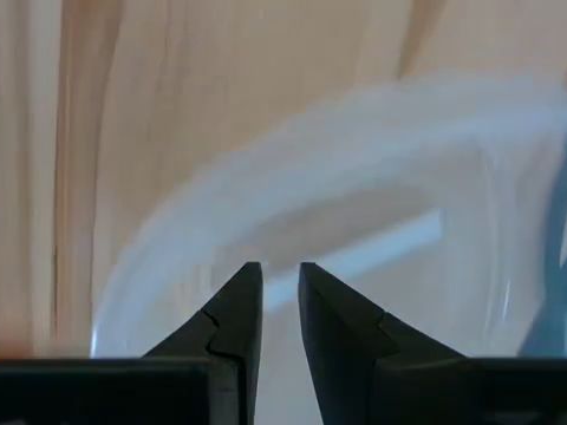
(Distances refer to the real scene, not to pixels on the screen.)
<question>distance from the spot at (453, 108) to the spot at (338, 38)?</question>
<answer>5.4 centimetres</answer>
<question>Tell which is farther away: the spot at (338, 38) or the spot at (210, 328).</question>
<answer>the spot at (338, 38)</answer>
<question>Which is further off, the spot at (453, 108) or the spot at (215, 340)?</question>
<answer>the spot at (453, 108)</answer>
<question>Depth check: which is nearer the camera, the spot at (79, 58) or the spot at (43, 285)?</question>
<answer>the spot at (79, 58)</answer>
